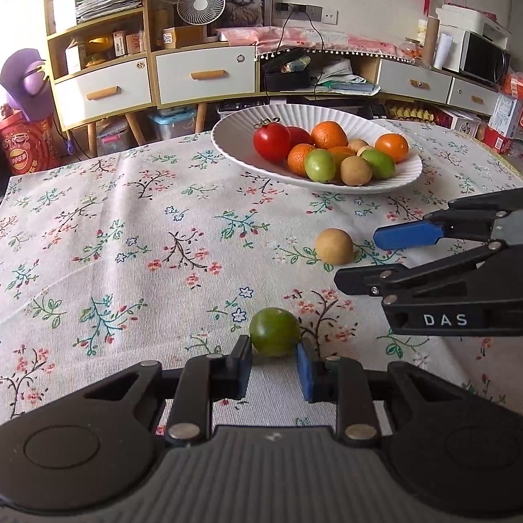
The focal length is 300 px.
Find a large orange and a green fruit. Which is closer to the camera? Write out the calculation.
Large orange: at (328, 135), depth: about 27.9 cm
Green fruit: at (274, 329), depth: about 14.8 cm
Depths: 14.8 < 27.9
Closer: green fruit
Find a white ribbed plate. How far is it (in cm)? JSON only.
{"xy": [232, 135], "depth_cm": 27.9}
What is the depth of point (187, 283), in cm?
19.7
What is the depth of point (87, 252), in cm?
21.1
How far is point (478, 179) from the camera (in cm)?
31.8
